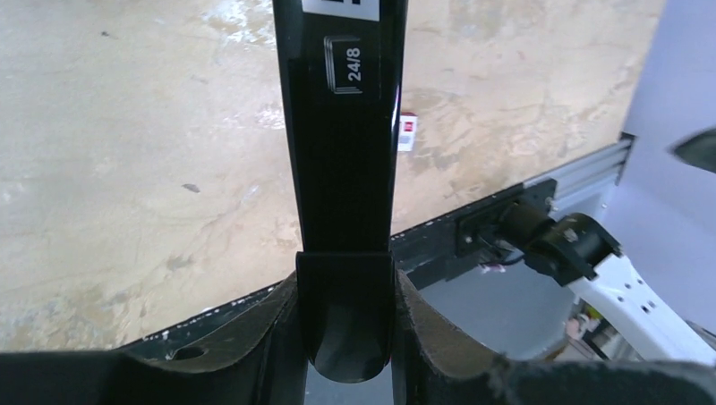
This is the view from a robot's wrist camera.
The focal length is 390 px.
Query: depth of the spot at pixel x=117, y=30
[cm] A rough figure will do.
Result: 26 centimetres
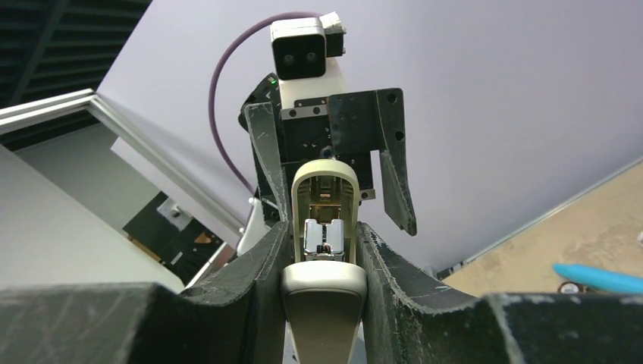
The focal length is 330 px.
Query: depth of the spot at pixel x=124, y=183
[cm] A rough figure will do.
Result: 323 centimetres
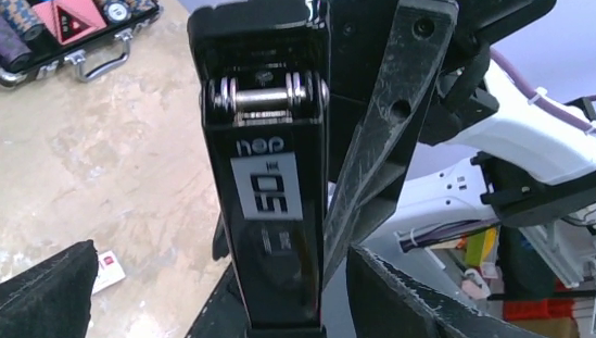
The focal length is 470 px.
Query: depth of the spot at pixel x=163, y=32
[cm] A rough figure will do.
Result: 77 centimetres
